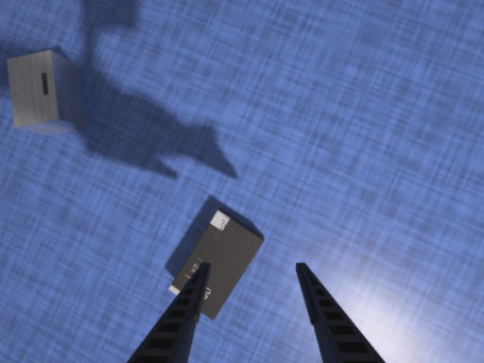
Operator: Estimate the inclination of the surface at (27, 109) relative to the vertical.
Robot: 90°
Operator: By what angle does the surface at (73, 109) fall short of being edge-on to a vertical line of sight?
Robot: 0°
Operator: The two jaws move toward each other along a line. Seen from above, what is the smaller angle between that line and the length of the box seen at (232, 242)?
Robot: 57°
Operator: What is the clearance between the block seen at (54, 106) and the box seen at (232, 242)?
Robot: 174 millimetres
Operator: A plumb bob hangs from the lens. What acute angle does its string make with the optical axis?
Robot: 5°
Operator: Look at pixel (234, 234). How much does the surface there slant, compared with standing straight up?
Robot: 90°
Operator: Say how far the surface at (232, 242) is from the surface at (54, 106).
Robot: 213 millimetres
